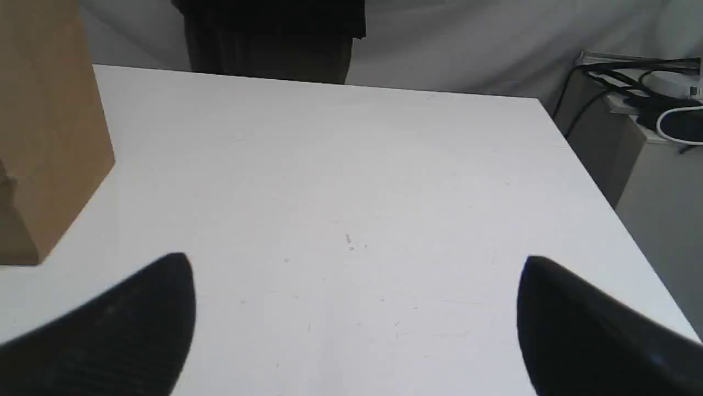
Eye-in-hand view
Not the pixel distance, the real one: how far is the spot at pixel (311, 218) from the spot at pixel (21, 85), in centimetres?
Roughly 23.2 centimetres.

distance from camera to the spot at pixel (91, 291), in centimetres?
34.7 centimetres or so.

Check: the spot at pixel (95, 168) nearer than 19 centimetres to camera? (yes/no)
No.

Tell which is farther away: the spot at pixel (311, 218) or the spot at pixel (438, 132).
The spot at pixel (438, 132) lies farther out.

